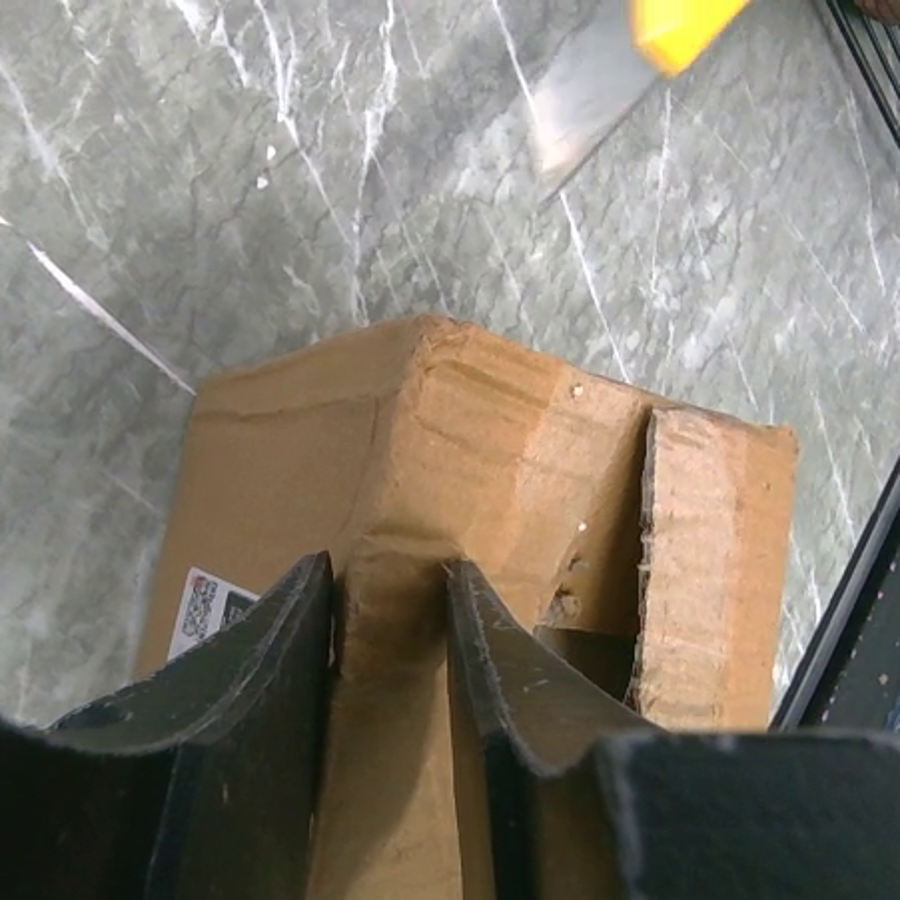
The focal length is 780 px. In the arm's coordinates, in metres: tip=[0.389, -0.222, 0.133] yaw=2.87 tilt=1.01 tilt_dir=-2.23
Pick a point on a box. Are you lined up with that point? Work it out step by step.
Box: pixel (404, 448)
Going straight down, the gripper lands at: (389, 576)
Gap right in the image ≈ -0.005 m
Gap up in the image ≈ 0.023 m
Image right, in the arm's axes = (cos(yaw), sin(yaw)) = (cos(2.87), sin(2.87)) = (-0.963, 0.268)
Image up, in the arm's axes = (-sin(yaw), cos(yaw)) = (-0.268, -0.963)
Move = gap right * image right + gap up * image up = -0.005 * (-0.963, 0.268) + 0.023 * (-0.268, -0.963) = (-0.001, -0.023) m
New position = tip + move = (0.389, -0.222) + (-0.001, -0.023) = (0.388, -0.245) m
Distance to move = sqrt((-0.001)^2 + (-0.023)^2) = 0.023 m
Lined up (within 0.02 m)? 0.023 >= 0.02, so no
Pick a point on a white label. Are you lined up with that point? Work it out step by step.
White label: pixel (212, 603)
Going straight down, the gripper lands at: (389, 576)
Gap right in the image ≈ -0.018 m
Gap up in the image ≈ -0.011 m
Image right, in the arm's axes = (cos(yaw), sin(yaw)) = (cos(2.87), sin(2.87)) = (-0.963, 0.268)
Image up, in the arm's axes = (-sin(yaw), cos(yaw)) = (-0.268, -0.963)
Move = gap right * image right + gap up * image up = -0.018 * (-0.963, 0.268) + (-0.011) * (-0.268, -0.963) = (0.020, 0.006) m
New position = tip + move = (0.389, -0.222) + (0.020, 0.006) = (0.409, -0.216) m
Distance to move = sqrt(0.020^2 + 0.006^2) = 0.021 m
Lined up (within 0.02 m)? 0.021 >= 0.02, so no
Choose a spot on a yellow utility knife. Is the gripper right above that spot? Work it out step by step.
Yellow utility knife: pixel (637, 40)
Going straight down, the gripper lands at: (389, 576)
Gap right in the image ≈ 0.032 m
Gap up in the image ≈ 0.097 m
Image right, in the arm's axes = (cos(yaw), sin(yaw)) = (cos(2.87), sin(2.87)) = (-0.963, 0.268)
Image up, in the arm's axes = (-sin(yaw), cos(yaw)) = (-0.268, -0.963)
Move = gap right * image right + gap up * image up = 0.032 * (-0.963, 0.268) + 0.097 * (-0.268, -0.963) = (-0.057, -0.085) m
New position = tip + move = (0.389, -0.222) + (-0.057, -0.085) = (0.332, -0.307) m
Distance to move = sqrt((-0.057)^2 + (-0.085)^2) = 0.102 m
Lined up (within 0.02 m)? 0.102 >= 0.02, so no
